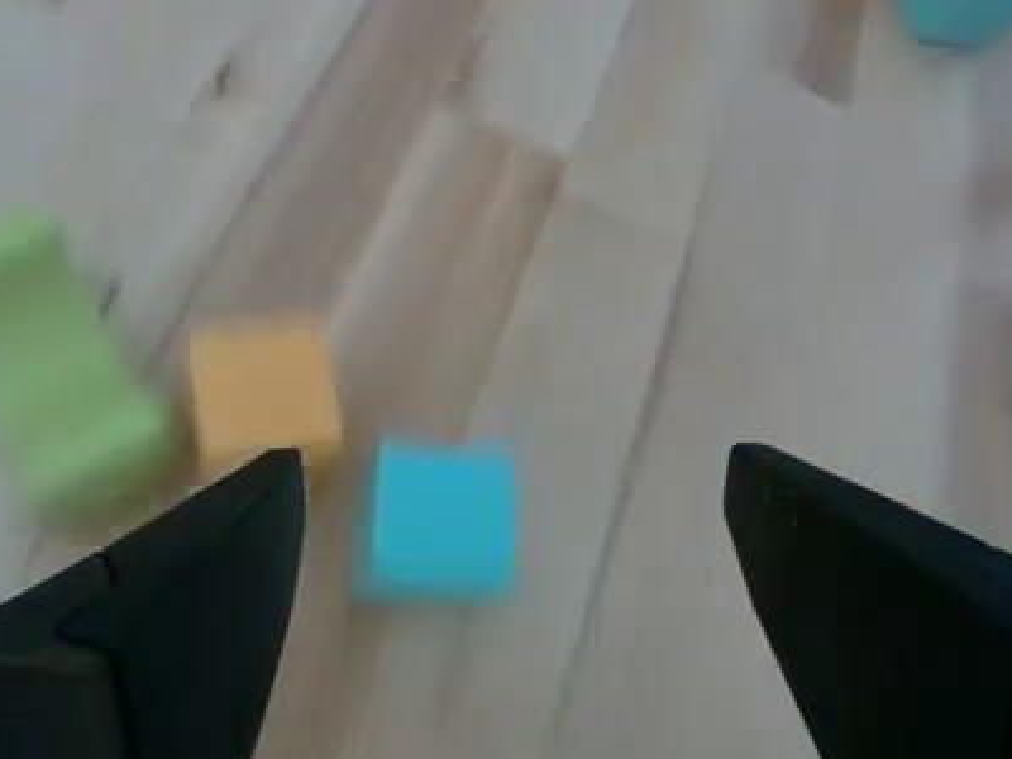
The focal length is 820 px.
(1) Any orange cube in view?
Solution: Yes
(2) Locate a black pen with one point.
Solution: There isn't a black pen in this view.
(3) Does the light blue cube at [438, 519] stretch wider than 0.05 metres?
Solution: No
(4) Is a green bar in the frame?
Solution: Yes
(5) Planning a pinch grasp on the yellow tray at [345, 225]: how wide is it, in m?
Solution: This photo doesn't show any yellow tray.
